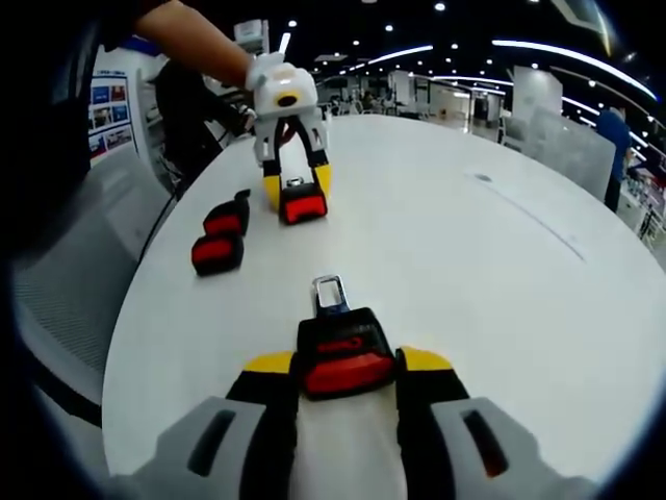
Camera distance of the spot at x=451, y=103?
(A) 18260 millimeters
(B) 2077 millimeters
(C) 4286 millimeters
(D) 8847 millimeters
(C) 4286 millimeters
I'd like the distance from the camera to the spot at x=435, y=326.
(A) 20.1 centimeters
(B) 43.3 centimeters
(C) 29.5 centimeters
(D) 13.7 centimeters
(D) 13.7 centimeters
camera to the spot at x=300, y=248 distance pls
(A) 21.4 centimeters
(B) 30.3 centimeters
(A) 21.4 centimeters
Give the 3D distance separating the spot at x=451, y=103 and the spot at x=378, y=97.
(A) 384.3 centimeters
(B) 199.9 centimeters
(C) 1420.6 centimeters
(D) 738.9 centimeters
(B) 199.9 centimeters
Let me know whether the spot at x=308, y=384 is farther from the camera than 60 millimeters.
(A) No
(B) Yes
(B) Yes
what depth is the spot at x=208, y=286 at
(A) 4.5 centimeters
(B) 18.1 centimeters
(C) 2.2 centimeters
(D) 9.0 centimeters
(B) 18.1 centimeters
